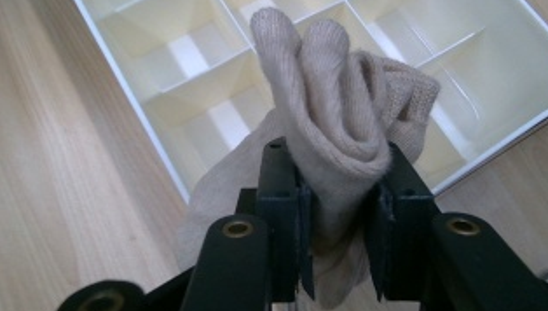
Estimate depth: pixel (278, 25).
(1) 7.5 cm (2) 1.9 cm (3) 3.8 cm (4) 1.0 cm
(1)
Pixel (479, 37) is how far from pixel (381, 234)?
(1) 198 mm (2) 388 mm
(1)
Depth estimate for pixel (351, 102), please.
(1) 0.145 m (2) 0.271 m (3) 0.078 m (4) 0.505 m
(3)
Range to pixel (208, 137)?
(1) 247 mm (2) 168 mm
(1)
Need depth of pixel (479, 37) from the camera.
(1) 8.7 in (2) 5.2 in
(1)
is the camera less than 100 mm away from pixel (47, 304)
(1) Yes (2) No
(2)
